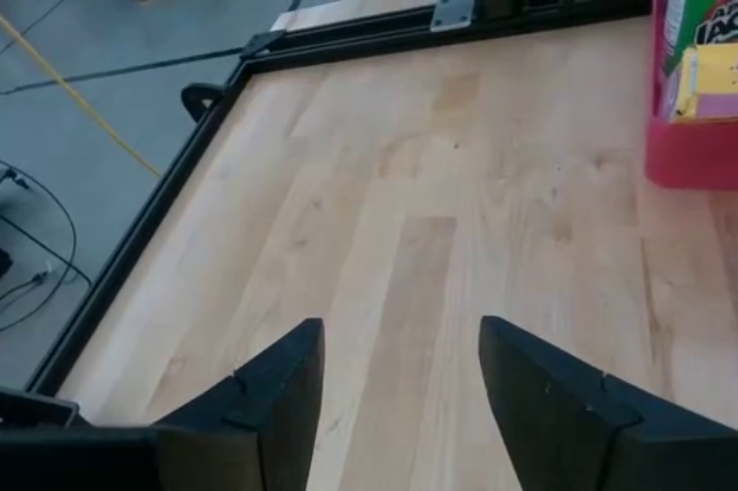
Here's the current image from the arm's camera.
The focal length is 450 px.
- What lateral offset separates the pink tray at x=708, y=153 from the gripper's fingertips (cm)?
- About 23.3 cm to the right, I think.
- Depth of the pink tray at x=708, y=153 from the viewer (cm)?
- It's 30.9 cm away.
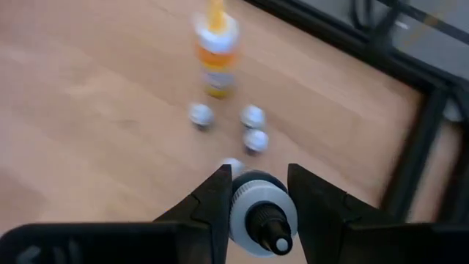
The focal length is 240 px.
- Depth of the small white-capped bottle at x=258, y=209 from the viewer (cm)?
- It's 8.5 cm away.
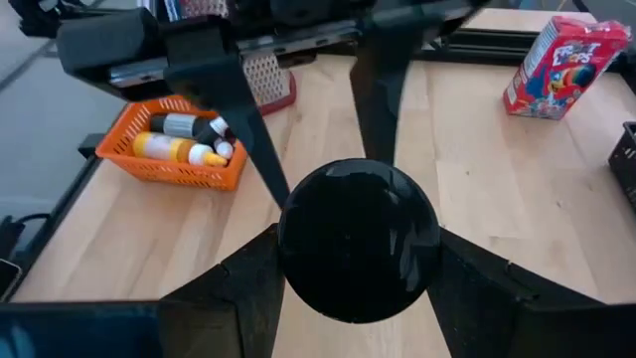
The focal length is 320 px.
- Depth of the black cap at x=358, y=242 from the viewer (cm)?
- It's 8.9 cm away.
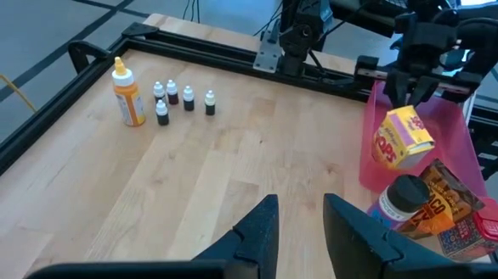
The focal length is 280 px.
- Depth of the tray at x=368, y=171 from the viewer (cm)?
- It's 44.0 cm away.
